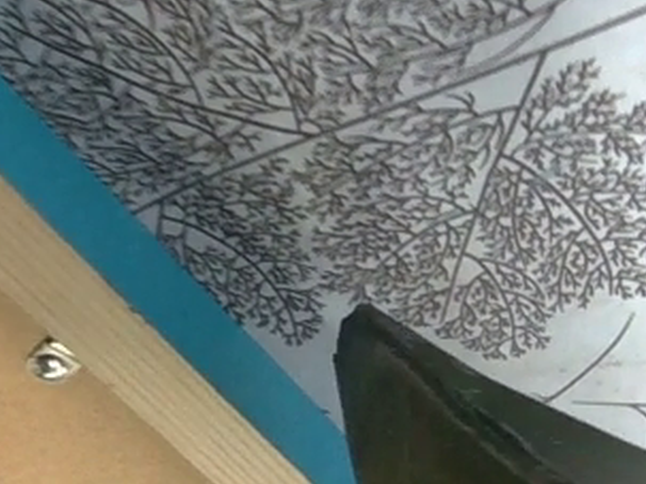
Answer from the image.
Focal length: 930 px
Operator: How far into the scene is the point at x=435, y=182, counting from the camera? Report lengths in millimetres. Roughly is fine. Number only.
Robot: 151
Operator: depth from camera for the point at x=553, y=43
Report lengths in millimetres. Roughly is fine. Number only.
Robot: 138
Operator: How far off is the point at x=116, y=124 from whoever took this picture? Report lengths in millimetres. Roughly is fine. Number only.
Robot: 140
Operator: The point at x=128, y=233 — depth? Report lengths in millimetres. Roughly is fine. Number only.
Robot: 150
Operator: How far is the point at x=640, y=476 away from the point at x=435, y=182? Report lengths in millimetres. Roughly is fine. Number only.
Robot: 71
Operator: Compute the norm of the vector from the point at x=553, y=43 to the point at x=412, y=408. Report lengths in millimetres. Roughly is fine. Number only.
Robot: 57
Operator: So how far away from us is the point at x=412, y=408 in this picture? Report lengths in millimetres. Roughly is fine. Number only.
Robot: 115
